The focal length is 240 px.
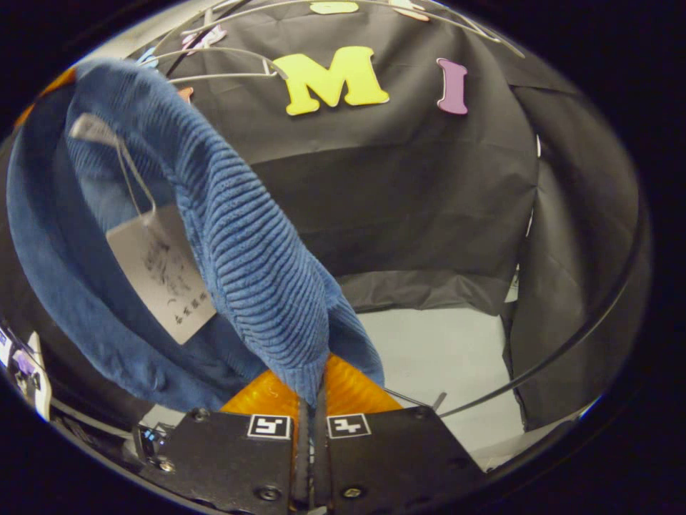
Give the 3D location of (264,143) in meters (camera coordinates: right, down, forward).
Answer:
(-0.238, -0.420, 0.617)

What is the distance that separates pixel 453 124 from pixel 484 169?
221 millimetres

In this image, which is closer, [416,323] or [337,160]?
[337,160]

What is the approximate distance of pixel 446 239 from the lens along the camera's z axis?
880mm

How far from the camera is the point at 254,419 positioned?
5.7cm

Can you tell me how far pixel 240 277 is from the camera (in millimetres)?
80

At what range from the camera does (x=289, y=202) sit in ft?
2.52

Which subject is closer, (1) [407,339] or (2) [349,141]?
(2) [349,141]

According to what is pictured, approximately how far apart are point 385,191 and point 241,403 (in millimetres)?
782

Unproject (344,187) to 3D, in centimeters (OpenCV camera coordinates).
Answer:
(0.9, -26.9, 74.0)

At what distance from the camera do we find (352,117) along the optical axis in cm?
58.1

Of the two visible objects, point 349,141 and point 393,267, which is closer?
point 349,141

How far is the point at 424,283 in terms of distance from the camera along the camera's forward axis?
1.03 meters

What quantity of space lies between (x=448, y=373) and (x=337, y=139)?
1.03 m

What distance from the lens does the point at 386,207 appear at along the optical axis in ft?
2.61

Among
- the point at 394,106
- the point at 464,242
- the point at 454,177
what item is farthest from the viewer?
the point at 464,242

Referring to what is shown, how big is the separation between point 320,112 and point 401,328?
1.00 metres

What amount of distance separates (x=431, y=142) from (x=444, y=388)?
986 mm

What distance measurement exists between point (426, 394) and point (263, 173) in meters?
1.08

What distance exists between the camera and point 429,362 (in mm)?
798

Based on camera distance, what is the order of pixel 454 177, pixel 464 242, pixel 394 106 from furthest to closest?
pixel 464 242, pixel 454 177, pixel 394 106

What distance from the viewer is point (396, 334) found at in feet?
3.09

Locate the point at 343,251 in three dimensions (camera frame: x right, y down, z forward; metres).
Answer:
(0.002, -0.028, 0.926)
